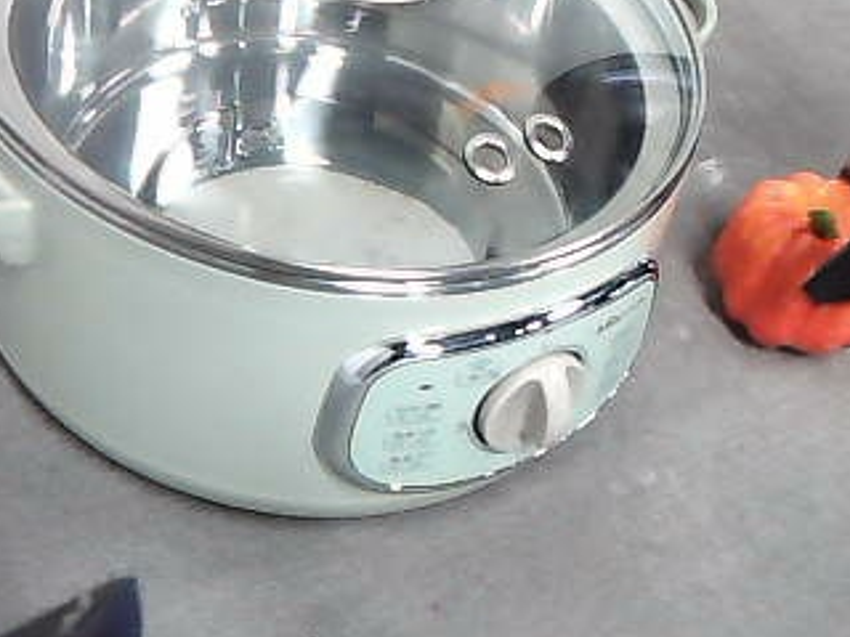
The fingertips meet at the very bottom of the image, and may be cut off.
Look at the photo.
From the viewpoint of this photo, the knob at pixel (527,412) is 381mm away.
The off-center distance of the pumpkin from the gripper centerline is 102mm right.
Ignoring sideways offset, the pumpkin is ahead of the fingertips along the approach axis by 384mm.
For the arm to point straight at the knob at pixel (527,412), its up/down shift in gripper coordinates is 75mm down.
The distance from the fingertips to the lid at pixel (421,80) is 391mm.
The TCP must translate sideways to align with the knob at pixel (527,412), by 7mm left.
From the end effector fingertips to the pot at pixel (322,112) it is 408mm.
